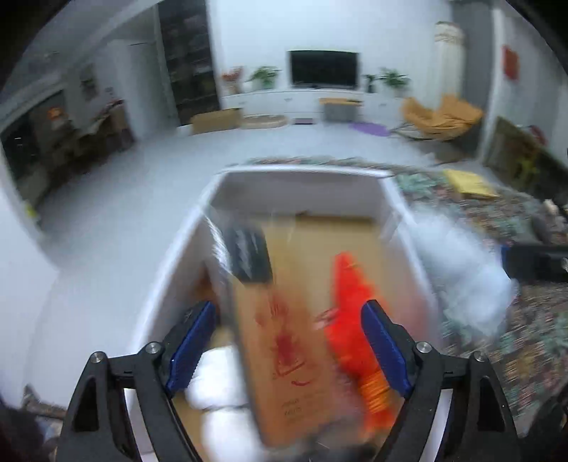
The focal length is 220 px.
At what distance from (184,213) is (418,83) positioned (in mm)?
3129

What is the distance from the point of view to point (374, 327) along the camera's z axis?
9.7 centimetres

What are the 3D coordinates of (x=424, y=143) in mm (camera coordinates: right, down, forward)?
(1597, -1177, 1986)

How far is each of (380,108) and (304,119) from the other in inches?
39.26

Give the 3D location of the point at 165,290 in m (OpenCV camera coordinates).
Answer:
(-0.143, 0.054, 0.229)

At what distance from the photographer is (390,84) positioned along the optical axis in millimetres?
2042

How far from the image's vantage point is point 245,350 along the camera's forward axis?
0.119 metres

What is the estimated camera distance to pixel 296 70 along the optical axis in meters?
2.183

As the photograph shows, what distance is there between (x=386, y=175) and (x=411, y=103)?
2.099m

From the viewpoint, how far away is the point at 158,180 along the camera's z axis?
1872 mm

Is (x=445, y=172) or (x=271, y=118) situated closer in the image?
(x=445, y=172)

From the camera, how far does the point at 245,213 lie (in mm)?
440

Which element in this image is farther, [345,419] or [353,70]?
[353,70]

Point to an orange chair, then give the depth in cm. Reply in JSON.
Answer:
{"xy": [440, 114], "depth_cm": 153.7}

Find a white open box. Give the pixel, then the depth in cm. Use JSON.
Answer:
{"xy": [302, 178], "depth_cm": 37.6}

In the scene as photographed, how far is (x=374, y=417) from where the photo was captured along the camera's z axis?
169mm

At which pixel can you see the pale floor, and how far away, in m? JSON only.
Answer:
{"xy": [124, 199], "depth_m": 1.748}

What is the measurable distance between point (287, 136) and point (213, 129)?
44.09 inches

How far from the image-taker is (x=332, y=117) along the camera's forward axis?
7.759ft

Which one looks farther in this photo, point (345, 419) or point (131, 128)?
point (131, 128)
